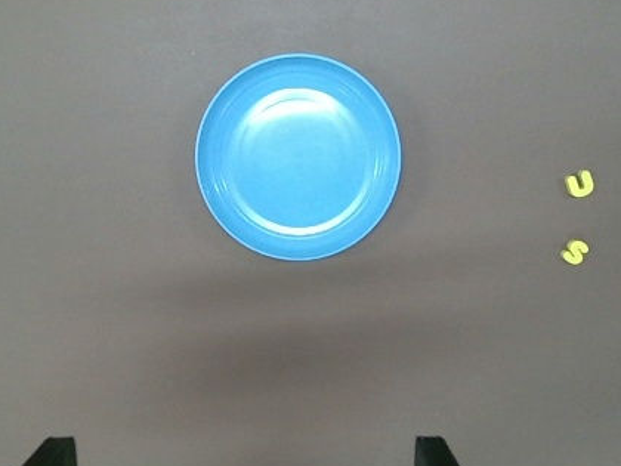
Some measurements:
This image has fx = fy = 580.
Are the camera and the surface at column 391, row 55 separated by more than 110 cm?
No
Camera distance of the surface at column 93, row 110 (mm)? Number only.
560
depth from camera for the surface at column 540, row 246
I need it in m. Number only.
0.595
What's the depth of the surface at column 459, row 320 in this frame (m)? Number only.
0.606
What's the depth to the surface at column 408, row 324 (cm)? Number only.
60.6
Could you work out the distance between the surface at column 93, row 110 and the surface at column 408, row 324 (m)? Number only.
0.389
